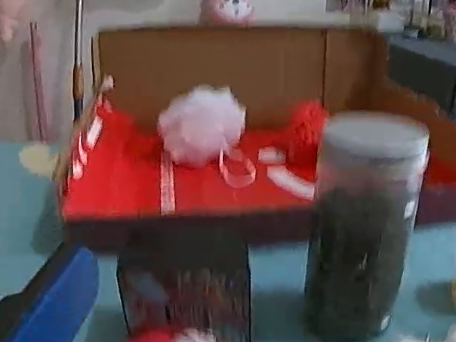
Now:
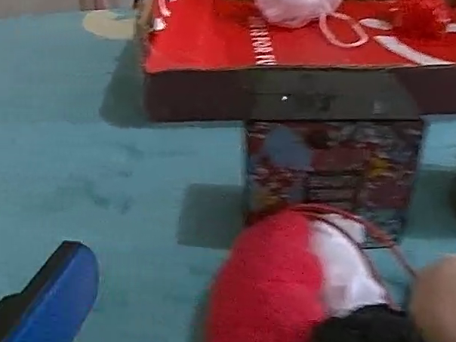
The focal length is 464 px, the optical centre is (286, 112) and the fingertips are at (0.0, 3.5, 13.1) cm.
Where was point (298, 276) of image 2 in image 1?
out of view
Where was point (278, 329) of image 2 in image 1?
out of view
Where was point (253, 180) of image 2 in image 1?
[128, 309]
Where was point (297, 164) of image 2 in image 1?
[157, 298]
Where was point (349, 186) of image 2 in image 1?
[200, 312]
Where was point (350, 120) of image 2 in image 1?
[191, 267]
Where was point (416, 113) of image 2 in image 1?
[243, 260]
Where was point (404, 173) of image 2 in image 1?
[240, 301]
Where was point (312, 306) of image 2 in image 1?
out of view
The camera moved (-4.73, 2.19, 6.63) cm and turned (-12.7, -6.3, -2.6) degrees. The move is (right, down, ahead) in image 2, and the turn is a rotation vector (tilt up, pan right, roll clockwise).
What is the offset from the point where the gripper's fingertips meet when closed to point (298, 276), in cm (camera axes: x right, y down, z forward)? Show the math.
Match in image 1: out of view, so can't triangulate
Depth ~ 14.0 cm
Right of the camera ~ 0.4 cm
Down from the camera ~ 5.2 cm
Offset = (right, down, depth) - fingertips = (0.4, 5.2, 14.0) - (0.0, 3.5, 13.1) = (0.4, 1.7, 0.9) cm
Between the fingers? no
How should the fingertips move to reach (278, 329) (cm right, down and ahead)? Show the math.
Match in image 1: out of view, so can't triangulate
Depth ~ 12.3 cm
Right of the camera ~ -0.2 cm
Down from the camera ~ 6.2 cm
Offset = (right, down, depth) - fingertips = (-0.2, 6.2, 12.3) - (0.0, 3.5, 13.1) = (-0.2, 2.7, -0.8) cm
Between the fingers? no
